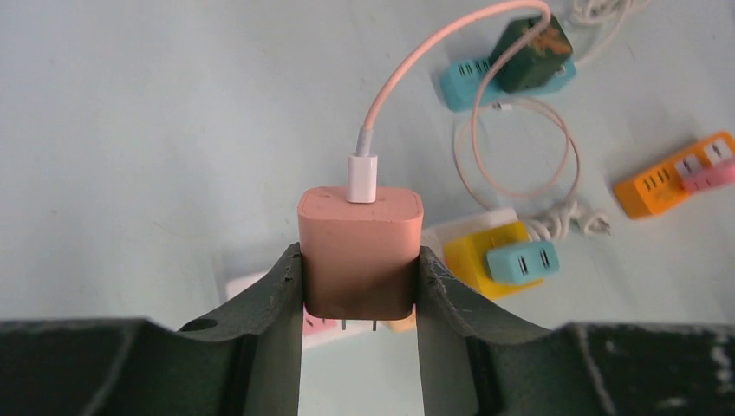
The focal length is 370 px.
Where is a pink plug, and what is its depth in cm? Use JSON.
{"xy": [715, 177], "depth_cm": 38.7}
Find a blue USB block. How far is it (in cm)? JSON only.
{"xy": [524, 262], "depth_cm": 27.5}
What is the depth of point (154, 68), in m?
0.408
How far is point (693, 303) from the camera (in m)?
0.433
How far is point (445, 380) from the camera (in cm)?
8.3
